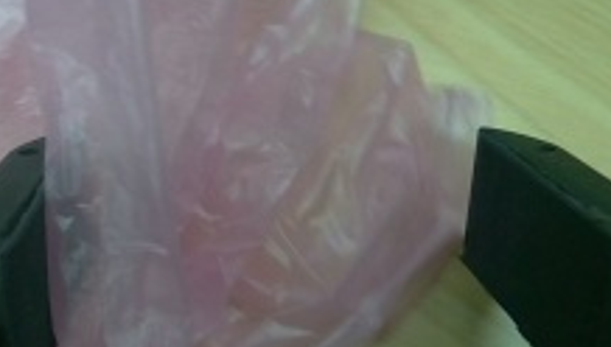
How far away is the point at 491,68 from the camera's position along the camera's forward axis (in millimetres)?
127

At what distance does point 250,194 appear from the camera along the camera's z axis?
9.1 cm

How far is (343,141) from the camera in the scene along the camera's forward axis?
0.315 ft

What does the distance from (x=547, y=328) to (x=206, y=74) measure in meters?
0.06

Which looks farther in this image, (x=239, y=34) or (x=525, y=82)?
(x=525, y=82)

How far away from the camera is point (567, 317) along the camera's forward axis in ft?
0.25

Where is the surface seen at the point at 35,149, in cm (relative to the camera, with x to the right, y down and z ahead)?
(-3.9, -0.3, 8.4)

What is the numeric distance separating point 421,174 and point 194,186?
0.115ft

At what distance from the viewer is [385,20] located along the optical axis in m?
0.12

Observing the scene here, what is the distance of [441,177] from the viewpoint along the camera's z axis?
0.321ft

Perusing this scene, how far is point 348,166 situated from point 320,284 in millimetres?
18

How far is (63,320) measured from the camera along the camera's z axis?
8.2 cm

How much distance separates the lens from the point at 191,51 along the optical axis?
3.79 inches

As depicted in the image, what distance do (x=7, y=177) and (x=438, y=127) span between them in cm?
6.4

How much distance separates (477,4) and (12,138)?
0.320 ft

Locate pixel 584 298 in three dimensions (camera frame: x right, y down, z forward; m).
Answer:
(0.031, 0.014, 0.075)

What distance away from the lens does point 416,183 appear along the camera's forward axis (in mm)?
97

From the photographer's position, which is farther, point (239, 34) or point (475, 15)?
point (475, 15)

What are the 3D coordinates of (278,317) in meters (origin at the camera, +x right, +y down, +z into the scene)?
(-0.004, 0.020, 0.088)

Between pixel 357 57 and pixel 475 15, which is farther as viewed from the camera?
pixel 475 15

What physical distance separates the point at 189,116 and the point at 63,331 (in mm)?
36
